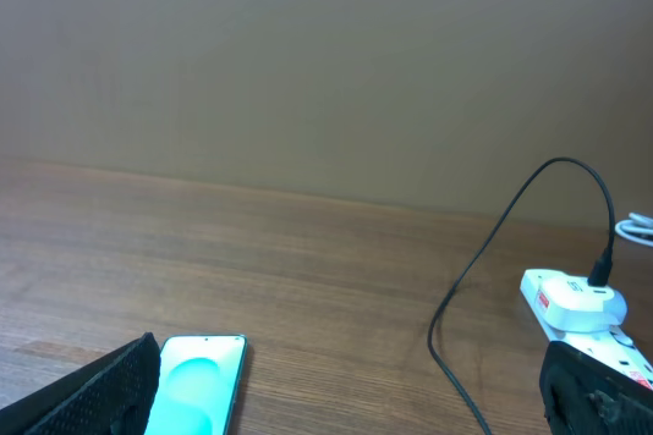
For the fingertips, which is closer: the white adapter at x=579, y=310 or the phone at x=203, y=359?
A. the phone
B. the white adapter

A.

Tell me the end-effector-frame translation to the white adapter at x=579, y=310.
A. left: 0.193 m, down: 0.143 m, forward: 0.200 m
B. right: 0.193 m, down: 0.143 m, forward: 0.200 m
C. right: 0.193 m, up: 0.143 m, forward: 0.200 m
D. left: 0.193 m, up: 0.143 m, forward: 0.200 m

B.

